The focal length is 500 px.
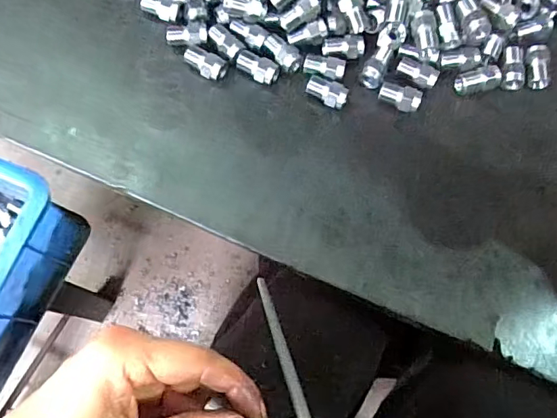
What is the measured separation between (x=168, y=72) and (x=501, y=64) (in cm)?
23.9

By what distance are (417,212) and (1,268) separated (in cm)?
32.7

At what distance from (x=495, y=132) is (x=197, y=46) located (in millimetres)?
219

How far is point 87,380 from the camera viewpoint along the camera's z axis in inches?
8.34

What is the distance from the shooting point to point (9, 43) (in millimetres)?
369

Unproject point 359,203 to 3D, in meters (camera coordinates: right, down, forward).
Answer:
(0.054, -0.003, 0.337)

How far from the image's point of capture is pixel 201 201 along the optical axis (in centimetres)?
34.3

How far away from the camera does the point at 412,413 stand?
0.387 metres

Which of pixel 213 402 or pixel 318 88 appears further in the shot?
pixel 318 88

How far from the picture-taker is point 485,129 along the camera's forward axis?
35.7 centimetres

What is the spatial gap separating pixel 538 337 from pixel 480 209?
88 mm

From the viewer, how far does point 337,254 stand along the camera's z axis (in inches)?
13.01

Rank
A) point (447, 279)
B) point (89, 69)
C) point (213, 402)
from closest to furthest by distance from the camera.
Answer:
point (213, 402) → point (447, 279) → point (89, 69)

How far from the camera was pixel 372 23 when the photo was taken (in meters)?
0.360

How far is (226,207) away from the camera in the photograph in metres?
0.343

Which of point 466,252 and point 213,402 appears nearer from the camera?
point 213,402

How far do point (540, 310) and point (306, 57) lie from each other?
0.227 meters

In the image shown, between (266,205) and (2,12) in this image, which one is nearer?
(266,205)

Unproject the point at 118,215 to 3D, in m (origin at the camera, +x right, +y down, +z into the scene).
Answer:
(-0.297, 0.012, 0.938)

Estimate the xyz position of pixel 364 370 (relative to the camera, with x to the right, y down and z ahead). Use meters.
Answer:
(0.068, 0.128, 0.400)

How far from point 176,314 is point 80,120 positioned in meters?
0.590

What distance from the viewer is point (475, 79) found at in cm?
35.7

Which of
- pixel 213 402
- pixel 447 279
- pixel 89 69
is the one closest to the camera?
pixel 213 402
